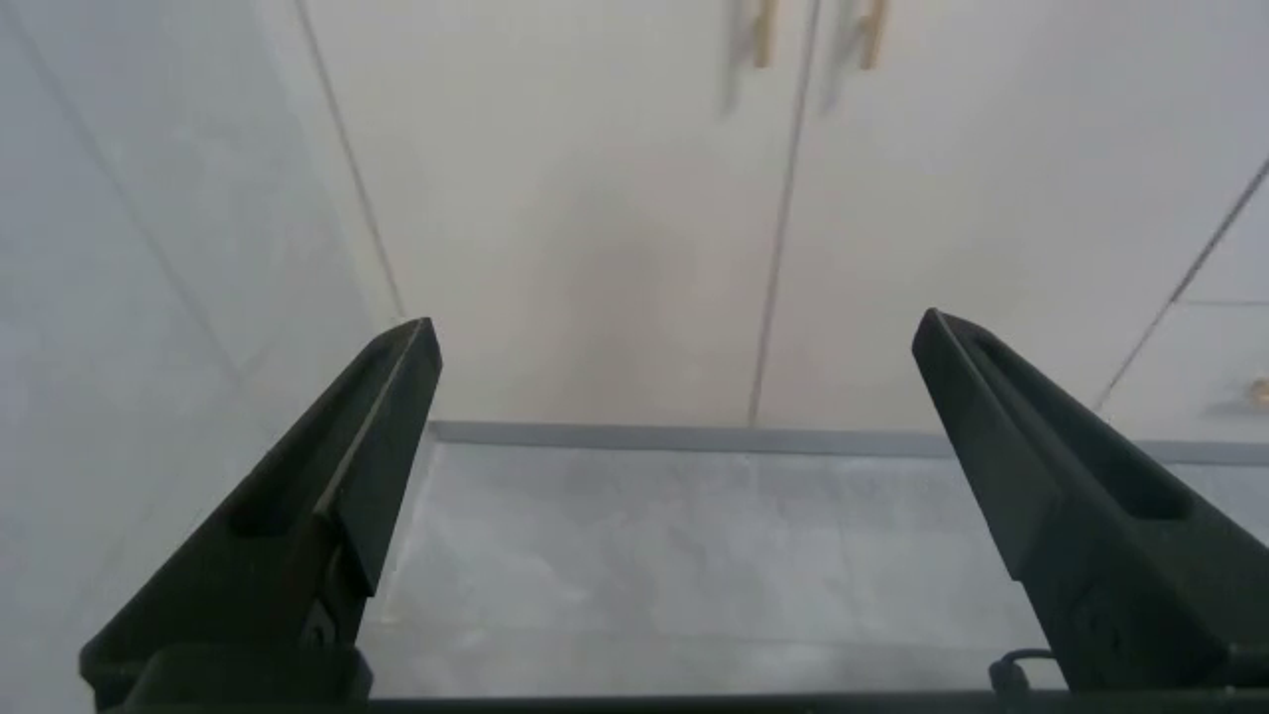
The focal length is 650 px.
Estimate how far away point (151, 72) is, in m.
0.400
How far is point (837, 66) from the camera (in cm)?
48.1
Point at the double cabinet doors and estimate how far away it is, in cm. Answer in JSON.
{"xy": [593, 199], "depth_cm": 56.6}
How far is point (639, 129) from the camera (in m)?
0.522
